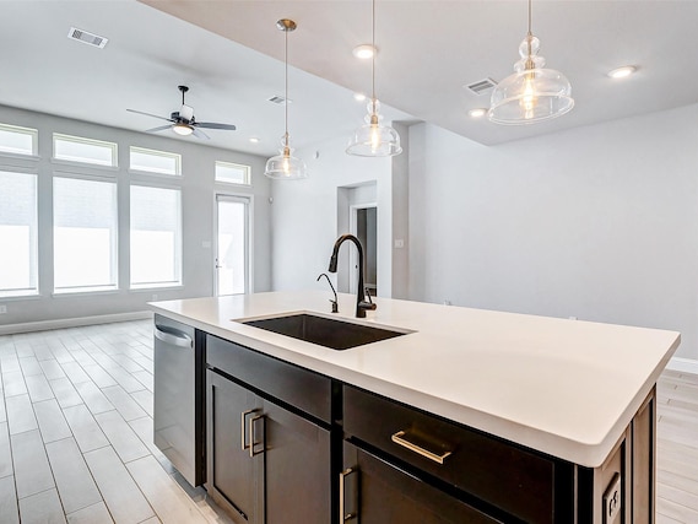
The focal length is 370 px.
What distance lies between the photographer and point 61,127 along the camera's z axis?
5.76m

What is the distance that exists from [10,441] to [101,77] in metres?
3.83

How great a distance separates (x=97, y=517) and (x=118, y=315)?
521cm

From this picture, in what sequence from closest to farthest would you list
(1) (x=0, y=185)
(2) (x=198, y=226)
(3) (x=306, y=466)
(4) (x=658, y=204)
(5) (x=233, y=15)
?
(3) (x=306, y=466), (5) (x=233, y=15), (4) (x=658, y=204), (1) (x=0, y=185), (2) (x=198, y=226)

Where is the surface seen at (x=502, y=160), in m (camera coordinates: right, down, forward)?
(2.01, -1.33, 4.80)

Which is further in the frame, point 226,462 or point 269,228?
point 269,228

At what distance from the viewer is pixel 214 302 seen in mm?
2285

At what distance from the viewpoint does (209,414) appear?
1.70 metres

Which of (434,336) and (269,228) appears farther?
(269,228)

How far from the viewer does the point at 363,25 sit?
2.39m

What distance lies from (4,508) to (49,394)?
5.41 feet

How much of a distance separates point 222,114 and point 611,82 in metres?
4.77

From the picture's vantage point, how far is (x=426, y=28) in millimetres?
2419

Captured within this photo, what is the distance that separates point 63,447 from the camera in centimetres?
242

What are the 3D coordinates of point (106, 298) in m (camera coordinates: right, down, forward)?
(-3.94, 0.60, 6.21)

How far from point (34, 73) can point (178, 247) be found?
129 inches

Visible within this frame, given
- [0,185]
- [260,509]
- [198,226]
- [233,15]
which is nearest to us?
[260,509]

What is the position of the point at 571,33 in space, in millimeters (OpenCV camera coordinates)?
(1486, -1523, 2434)

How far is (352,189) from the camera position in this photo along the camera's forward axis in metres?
6.70

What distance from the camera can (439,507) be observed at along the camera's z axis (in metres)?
0.80

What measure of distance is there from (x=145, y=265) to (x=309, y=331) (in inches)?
225

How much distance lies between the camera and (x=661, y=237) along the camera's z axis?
3714 millimetres

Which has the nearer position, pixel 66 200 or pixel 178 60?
pixel 178 60
